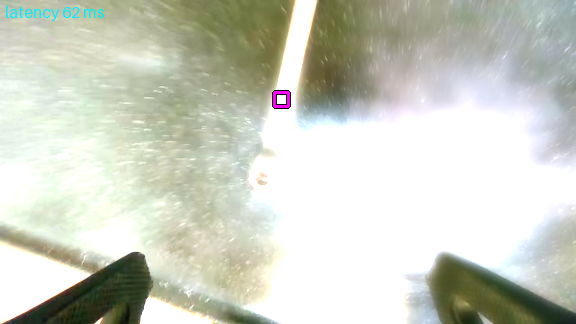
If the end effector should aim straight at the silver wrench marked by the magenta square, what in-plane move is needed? left: 10 mm, up: 21 mm
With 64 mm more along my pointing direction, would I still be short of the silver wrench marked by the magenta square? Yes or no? yes
